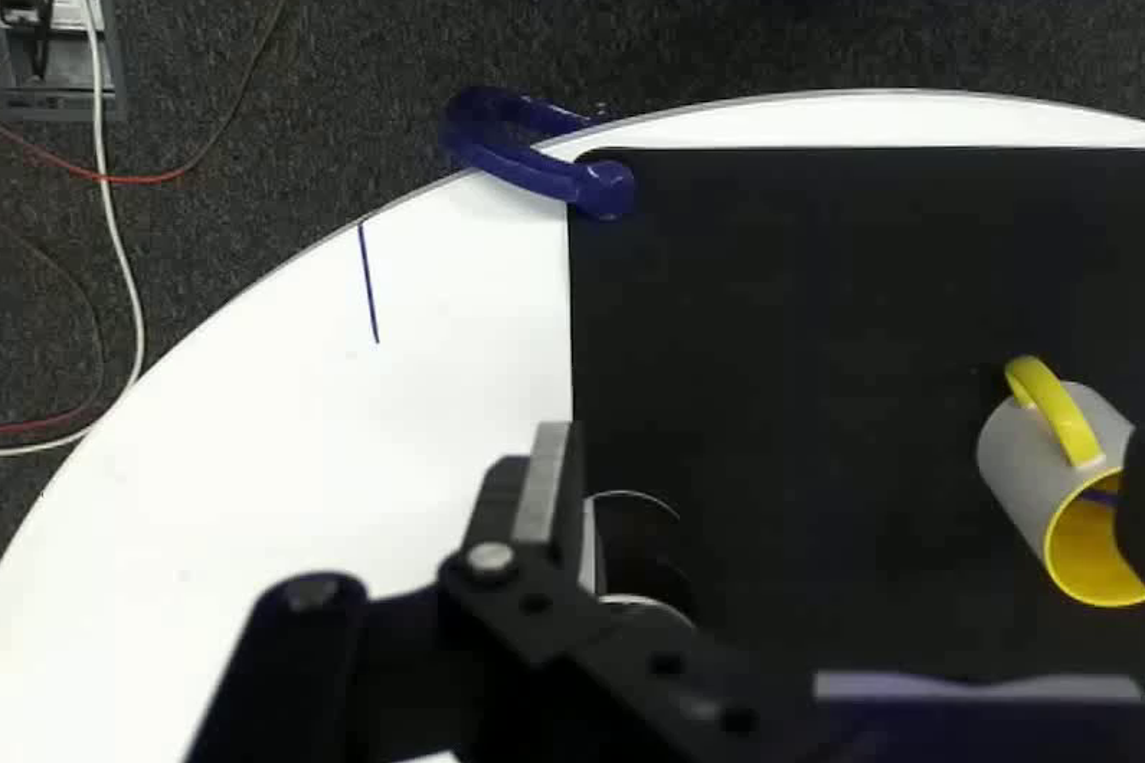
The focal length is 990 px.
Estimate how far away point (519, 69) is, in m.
1.195
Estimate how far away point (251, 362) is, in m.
0.530
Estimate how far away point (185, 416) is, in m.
0.541
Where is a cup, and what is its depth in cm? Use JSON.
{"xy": [1054, 431], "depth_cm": 46.7}
